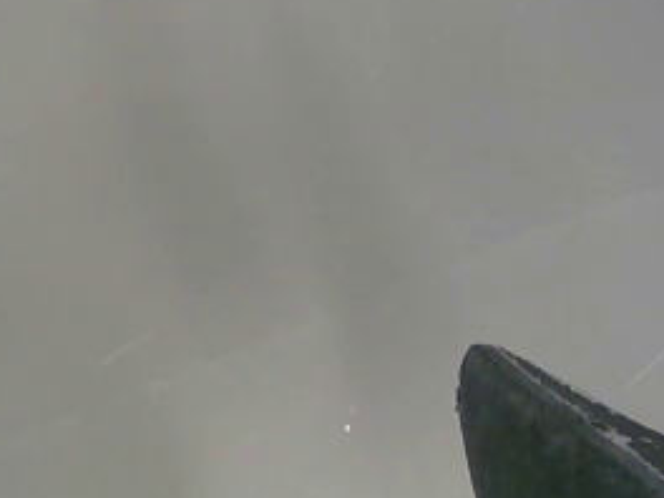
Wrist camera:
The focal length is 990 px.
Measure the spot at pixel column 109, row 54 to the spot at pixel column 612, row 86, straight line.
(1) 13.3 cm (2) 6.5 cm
1
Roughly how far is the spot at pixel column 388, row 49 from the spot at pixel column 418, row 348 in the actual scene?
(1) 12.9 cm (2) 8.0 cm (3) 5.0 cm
2
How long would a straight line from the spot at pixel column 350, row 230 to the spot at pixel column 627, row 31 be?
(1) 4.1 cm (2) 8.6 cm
2
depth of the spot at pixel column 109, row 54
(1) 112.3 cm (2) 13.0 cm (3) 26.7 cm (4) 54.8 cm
3
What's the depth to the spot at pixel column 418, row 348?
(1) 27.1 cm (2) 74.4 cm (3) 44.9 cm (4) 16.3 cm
1
